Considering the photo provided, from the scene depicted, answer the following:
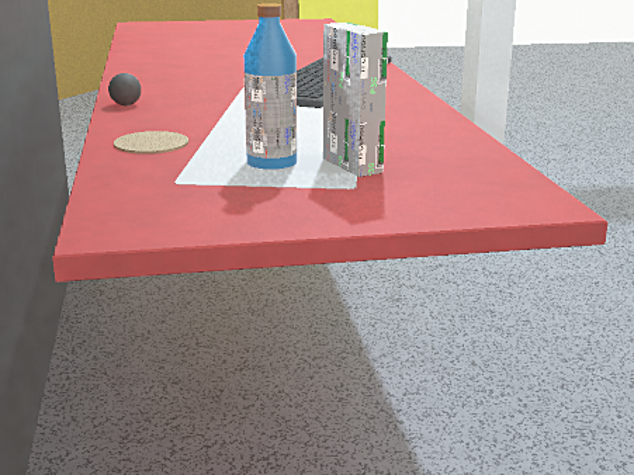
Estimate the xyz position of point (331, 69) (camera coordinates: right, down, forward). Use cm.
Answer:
(1.8, -21.3, 109.1)

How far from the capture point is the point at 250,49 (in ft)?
3.50

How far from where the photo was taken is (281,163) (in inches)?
43.66

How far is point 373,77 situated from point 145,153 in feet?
1.11

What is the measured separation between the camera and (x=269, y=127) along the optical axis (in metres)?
1.09

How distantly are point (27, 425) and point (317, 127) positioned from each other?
2.649 ft

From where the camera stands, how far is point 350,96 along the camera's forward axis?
1.06 meters

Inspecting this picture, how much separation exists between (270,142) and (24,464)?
84.7cm

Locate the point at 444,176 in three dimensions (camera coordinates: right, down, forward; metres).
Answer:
(0.162, -0.078, 1.087)

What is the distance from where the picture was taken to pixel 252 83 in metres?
1.07

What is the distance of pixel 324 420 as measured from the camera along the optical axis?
67.90 inches

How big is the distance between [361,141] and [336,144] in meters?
0.06

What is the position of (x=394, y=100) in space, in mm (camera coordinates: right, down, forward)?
(133, -236, 1477)

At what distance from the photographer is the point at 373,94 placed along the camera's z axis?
1049mm

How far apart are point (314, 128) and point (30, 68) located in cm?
90.4

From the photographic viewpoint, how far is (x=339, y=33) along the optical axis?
1057 mm

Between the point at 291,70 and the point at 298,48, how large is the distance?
906mm

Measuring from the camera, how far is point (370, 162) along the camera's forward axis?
3.545ft
